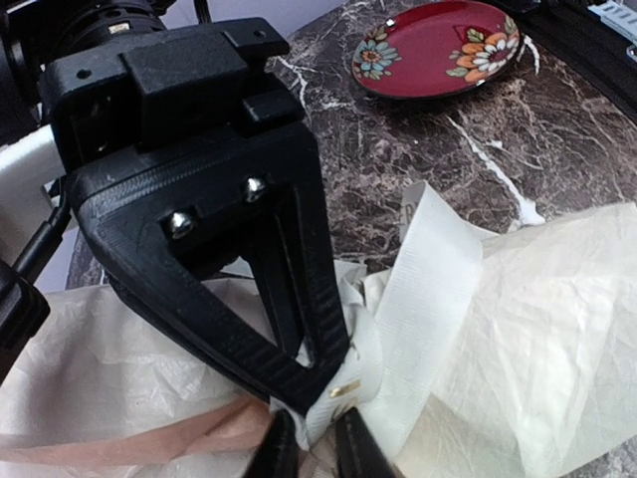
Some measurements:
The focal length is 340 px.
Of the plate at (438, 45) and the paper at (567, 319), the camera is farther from the plate.
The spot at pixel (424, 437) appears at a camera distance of 9 cm.
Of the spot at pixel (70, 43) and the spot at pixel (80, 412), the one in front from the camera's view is the spot at pixel (70, 43).
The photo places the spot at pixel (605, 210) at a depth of 8 cm.
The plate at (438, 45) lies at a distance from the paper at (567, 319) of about 28 cm.
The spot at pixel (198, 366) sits 15 cm from the camera.
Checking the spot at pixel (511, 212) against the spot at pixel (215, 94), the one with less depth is the spot at pixel (215, 94).
